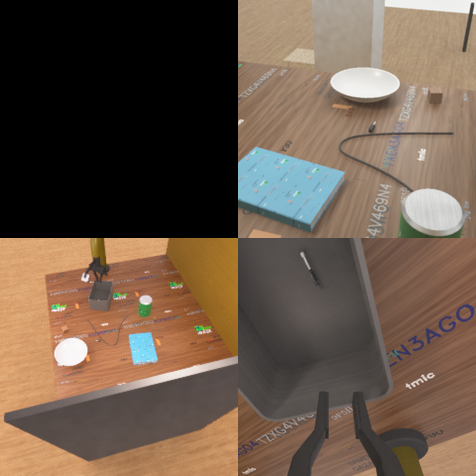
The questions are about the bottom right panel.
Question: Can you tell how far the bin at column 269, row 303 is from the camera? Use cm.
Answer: Depth: 19.7 cm.

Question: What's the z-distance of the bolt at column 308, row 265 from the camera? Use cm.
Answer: Roughly 17.6 cm from the viewpoint.

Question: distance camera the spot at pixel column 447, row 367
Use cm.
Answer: Estimated at 28.1 cm.

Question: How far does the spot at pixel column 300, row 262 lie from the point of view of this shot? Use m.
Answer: 0.178 m.

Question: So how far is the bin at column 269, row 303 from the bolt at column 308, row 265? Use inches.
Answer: About 2.2 in, straight-line.

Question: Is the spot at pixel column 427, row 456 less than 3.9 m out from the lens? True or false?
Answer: True

